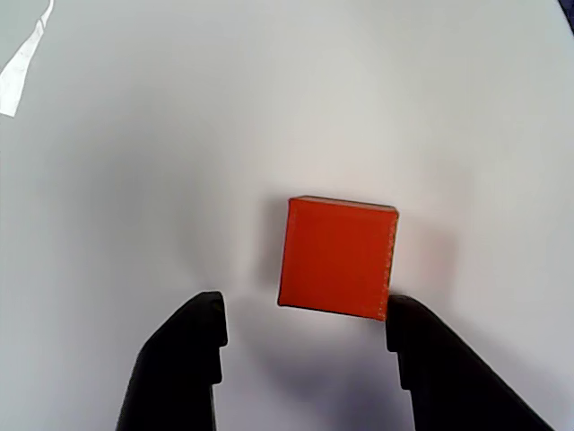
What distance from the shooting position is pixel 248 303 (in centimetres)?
11.7

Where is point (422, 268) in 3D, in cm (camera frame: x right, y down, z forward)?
(2.3, 1.3, 11.3)

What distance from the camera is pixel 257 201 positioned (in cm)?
11.7

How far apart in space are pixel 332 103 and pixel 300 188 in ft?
0.070

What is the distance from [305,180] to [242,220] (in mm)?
18

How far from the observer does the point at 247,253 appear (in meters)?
0.117

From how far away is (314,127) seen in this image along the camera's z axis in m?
0.115

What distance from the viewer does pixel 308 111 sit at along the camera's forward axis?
0.115 m

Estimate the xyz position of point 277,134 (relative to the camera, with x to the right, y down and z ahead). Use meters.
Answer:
(-0.011, -0.019, 0.116)

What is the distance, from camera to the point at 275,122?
11.6 centimetres

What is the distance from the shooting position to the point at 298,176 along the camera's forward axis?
0.115m

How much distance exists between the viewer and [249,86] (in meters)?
0.117

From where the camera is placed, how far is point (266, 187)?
0.117 m

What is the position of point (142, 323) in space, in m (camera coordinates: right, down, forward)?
(-0.048, 0.030, 0.120)
